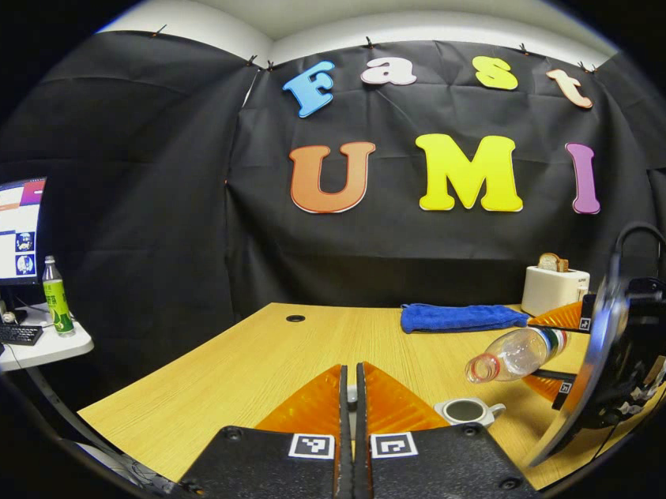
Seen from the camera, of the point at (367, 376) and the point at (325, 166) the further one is the point at (325, 166).
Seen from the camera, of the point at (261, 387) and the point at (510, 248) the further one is the point at (510, 248).
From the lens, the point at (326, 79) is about 86 centimeters away.
